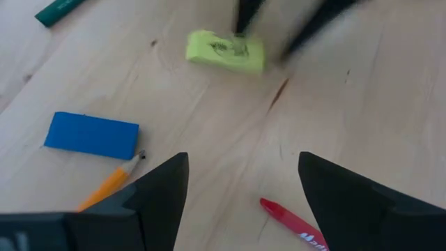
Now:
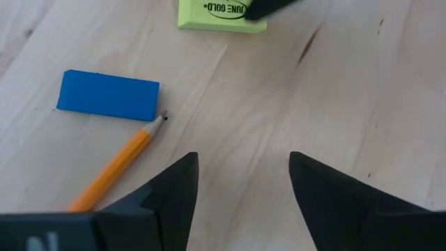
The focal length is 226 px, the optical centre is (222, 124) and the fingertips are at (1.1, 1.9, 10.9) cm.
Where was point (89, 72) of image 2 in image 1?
[76, 113]
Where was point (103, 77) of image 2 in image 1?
[88, 118]
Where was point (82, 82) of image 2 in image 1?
[69, 123]
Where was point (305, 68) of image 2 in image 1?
[277, 112]
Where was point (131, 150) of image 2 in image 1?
[107, 187]
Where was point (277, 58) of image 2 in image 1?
[251, 101]
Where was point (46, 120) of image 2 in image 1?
[33, 156]
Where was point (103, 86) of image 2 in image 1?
[87, 126]
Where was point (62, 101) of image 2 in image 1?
[49, 139]
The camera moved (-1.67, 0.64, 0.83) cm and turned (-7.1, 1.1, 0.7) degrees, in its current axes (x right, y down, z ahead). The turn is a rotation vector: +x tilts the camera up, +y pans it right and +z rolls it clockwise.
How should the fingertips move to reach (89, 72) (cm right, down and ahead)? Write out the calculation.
Same point in image 1: (76, 113)
Lens distortion: small
With the camera's turn undone = (76, 113) rotated by (7.1, -1.1, -0.7) degrees = (67, 86)
Shift in x = 67 − 89 = -22 px
Pixels from centre = 67 − 222 = -155 px
Depth = (focal length × move right − pixels from centre × move ahead) ÷ shift = (226 × (-1.67) − (-155) × 0.83) ÷ (-22) = (-377.42 − (-128.65)) ÷ (-22) = -248.77 ÷ (-22) = 11.3 cm
Right of the camera = (x − centre x) × depth ÷ focal length = (89 − 222) × 11.3 ÷ 226 = -6.7 cm
Down from the camera = (y − centre y) × depth ÷ focal length = (72 − 124) × 11.3 ÷ 226 = -2.6 cm
From the fingertips = (right, down, depth) − fingertips = (-6.7, -2.6, 11.3) − (1.1, 1.9, 10.9) = (-7.8, -4.5, 0.4) cm
Would the fingertips close on that exact spot? no
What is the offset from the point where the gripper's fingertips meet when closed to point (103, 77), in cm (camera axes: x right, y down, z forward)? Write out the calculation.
Same point in image 1: (88, 118)
Lens distortion: small
With the camera's turn undone = (88, 118) rotated by (7.1, -1.1, -0.7) degrees = (80, 91)
Shift in x = 80 − 103 = -23 px
Pixels from centre = 80 − 222 = -142 px
Depth = (focal length × move right − pixels from centre × move ahead) ÷ shift = (226 × (-1.67) − (-142) × 0.83) ÷ (-23) = (-377.42 − (-117.86)) ÷ (-23) = -259.56 ÷ (-23) = 11.3 cm
Right of the camera = (x − centre x) × depth ÷ focal length = (103 − 222) × 11.3 ÷ 226 = -6.0 cm
Down from the camera = (y − centre y) × depth ÷ focal length = (77 − 124) × 11.3 ÷ 226 = -2.4 cm
From the fingertips = (right, down, depth) − fingertips = (-6.0, -2.4, 11.3) − (1.1, 1.9, 10.9) = (-7.1, -4.3, 0.4) cm
Would the fingertips close on that exact spot? no
